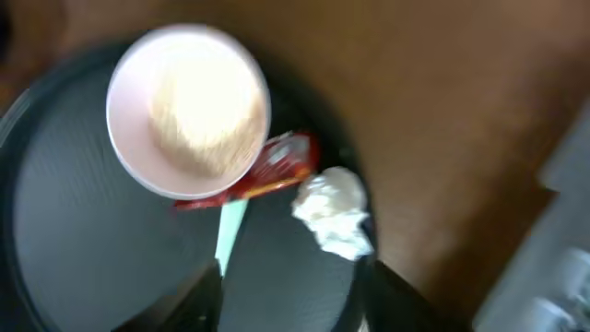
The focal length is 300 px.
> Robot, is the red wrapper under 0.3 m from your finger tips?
yes
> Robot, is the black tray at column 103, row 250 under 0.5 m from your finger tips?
yes
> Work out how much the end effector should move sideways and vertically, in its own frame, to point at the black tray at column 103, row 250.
0.181 m to the left and 0.121 m down
